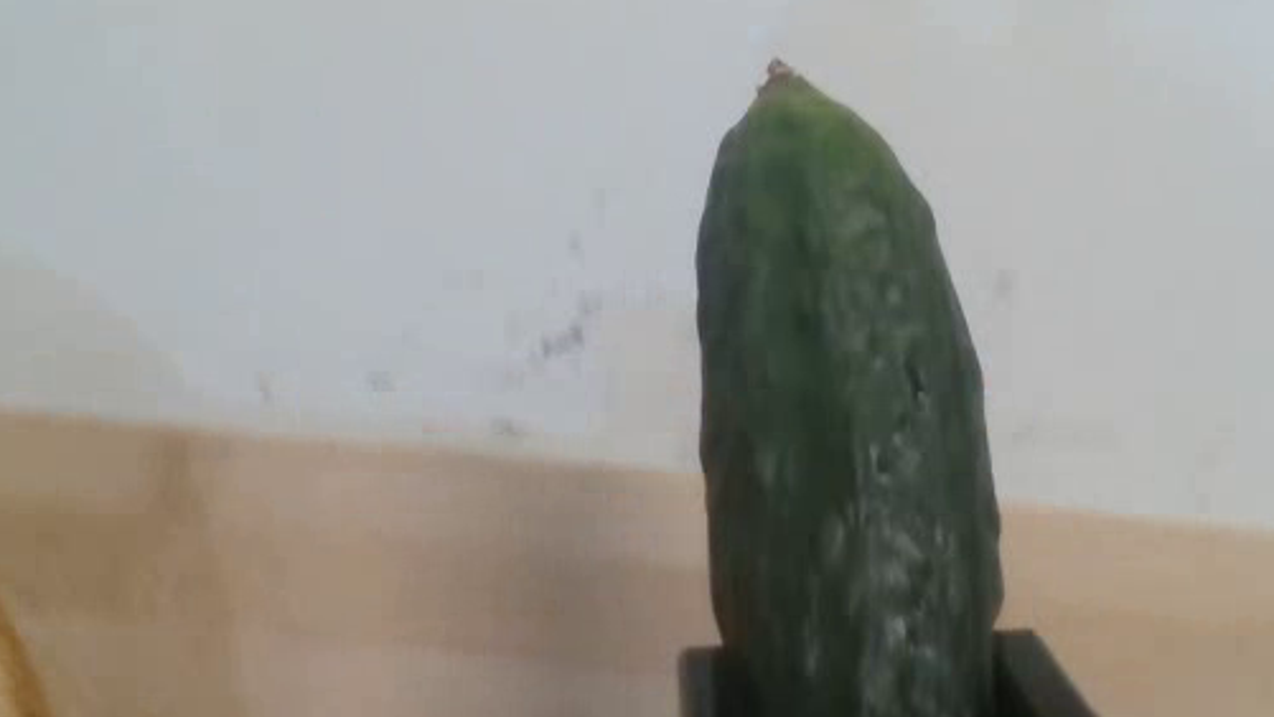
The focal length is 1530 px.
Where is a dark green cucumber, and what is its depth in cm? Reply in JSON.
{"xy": [848, 461], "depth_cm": 16.4}
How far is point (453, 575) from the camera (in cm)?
35.2
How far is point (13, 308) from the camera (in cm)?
41.2
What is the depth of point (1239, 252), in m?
0.38
